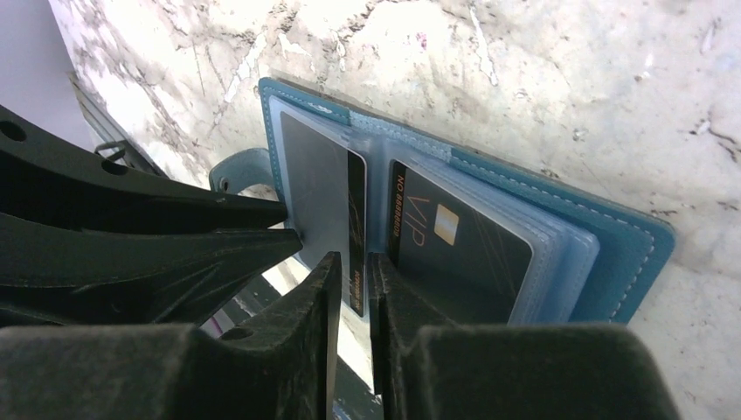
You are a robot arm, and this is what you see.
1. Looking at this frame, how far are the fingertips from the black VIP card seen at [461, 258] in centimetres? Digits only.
5.0
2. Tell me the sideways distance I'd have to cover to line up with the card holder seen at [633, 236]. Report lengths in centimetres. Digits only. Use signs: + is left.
-6.5
